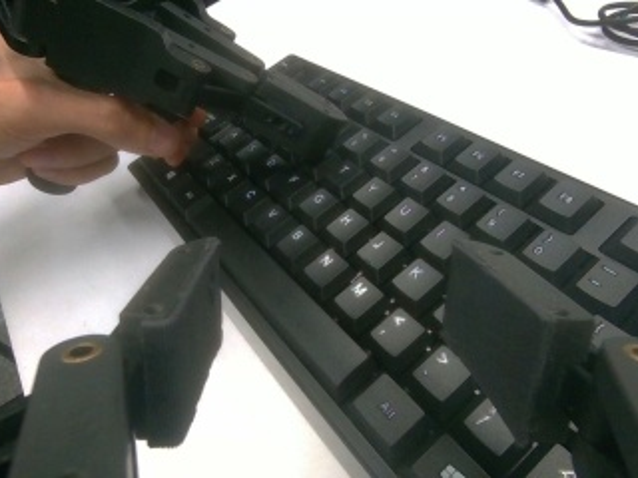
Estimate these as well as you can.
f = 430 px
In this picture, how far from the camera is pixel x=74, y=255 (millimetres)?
230
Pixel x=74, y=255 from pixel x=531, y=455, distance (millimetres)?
226
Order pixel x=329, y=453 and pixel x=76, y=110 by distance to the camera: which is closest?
pixel x=329, y=453
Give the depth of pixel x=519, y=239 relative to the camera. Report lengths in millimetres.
154
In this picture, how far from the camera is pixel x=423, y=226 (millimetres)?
168
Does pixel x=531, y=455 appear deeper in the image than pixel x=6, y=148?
no
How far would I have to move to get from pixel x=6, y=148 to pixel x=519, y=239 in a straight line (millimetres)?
210
